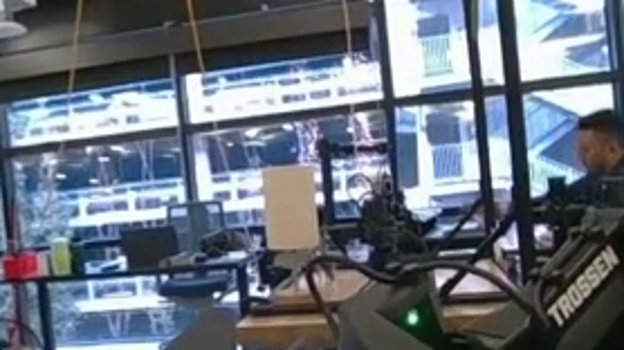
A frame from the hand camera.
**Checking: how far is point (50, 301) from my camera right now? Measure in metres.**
4.37

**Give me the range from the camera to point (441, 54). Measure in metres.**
4.40

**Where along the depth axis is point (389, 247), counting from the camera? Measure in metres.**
1.92

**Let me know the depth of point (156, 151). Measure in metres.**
4.56

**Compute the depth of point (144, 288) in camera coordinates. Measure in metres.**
4.38

